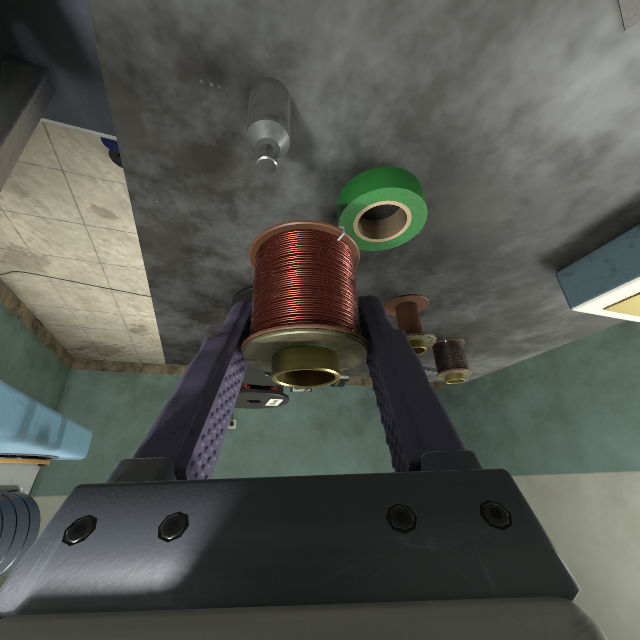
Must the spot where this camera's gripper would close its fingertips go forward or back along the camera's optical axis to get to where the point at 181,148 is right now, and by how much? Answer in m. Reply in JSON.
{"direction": "forward", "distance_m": 0.026}

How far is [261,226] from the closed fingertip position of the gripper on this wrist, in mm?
119

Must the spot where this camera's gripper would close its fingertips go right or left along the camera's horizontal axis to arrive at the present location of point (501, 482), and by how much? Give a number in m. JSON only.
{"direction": "right", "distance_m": 0.038}

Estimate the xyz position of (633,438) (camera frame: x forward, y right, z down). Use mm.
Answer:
(2184, 2104, 795)

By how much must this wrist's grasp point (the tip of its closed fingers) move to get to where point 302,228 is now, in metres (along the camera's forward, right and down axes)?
(-0.037, -0.001, -0.033)

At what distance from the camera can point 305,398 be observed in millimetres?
3494

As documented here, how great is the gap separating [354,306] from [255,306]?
0.039 m

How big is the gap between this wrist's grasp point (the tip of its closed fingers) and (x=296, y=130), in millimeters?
107

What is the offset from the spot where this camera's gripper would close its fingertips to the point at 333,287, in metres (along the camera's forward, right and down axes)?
(-0.046, 0.011, -0.009)

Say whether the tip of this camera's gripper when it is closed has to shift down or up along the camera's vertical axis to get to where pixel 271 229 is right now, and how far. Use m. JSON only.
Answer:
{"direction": "up", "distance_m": 0.033}

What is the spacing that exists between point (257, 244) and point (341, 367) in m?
0.064

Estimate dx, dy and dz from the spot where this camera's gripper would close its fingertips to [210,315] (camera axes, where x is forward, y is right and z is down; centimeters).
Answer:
(21.7, -12.3, -0.2)

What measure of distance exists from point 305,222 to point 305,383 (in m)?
0.066

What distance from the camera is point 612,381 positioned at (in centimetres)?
233.4

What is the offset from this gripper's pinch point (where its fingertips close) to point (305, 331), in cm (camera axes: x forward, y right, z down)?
(-6.0, 0.1, 0.8)

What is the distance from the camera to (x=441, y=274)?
1.069 feet

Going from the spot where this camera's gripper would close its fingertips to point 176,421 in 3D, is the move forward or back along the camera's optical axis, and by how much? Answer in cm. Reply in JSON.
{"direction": "back", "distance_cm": 8.0}

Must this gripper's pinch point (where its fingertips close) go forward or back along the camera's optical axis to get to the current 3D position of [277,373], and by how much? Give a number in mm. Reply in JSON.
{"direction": "back", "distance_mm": 49}

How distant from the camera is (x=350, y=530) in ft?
0.168

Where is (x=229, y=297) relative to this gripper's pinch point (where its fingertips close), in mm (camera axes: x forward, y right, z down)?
(182, -91, -20)
